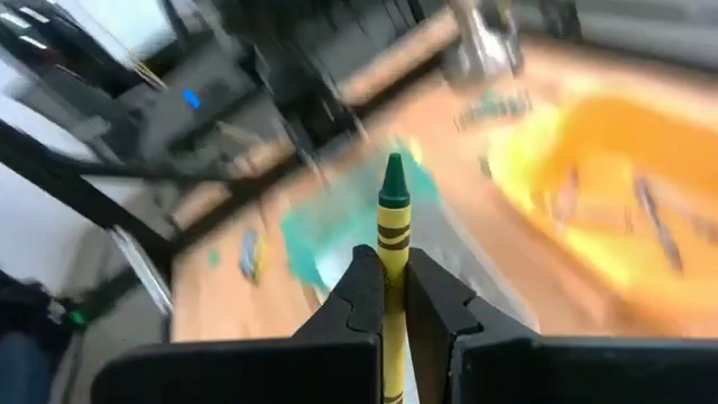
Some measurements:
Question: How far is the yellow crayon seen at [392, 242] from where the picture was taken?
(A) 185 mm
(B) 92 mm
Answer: B

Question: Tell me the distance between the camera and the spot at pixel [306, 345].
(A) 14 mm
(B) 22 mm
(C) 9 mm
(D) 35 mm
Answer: D

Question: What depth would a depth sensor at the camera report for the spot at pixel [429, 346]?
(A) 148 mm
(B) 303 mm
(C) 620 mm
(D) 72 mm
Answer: D

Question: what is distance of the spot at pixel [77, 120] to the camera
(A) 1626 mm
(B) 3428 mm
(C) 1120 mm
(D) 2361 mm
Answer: D

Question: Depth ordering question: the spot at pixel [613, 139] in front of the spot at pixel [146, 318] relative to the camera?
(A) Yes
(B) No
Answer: A

